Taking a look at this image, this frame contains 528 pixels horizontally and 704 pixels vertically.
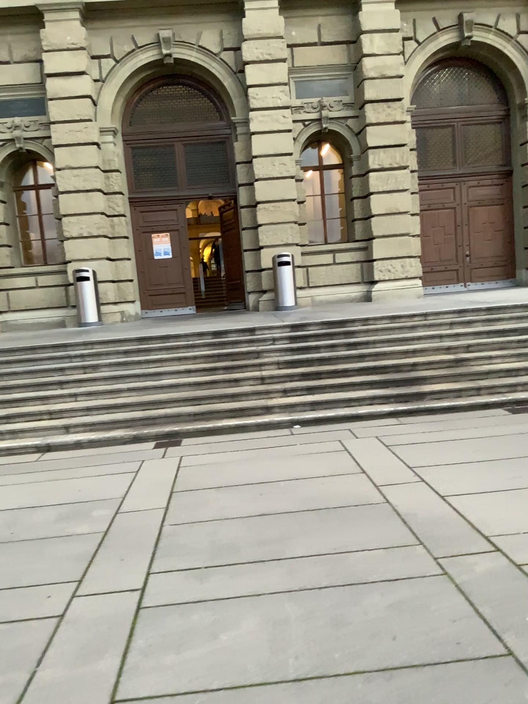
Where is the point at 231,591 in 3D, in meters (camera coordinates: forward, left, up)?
(3.19, 0.17, -1.35)

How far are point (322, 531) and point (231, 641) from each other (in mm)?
1299

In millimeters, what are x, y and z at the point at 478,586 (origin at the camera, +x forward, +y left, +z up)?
(3053, -1127, -1262)

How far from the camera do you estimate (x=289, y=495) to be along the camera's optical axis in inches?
181

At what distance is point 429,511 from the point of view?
13.4 ft

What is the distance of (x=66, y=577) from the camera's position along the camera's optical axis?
351 cm

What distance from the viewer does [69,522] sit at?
4.36 m

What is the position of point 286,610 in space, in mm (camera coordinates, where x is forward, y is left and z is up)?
(2953, -117, -1346)

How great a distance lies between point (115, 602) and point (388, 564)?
60.6 inches

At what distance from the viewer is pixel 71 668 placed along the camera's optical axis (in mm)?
2635

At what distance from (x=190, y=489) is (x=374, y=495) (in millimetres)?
1522

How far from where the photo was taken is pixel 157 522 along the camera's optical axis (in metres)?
4.25

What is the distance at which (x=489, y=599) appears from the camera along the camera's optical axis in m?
2.91

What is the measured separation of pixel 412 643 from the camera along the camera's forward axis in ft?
8.58

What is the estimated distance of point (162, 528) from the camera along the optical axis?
4.14 metres
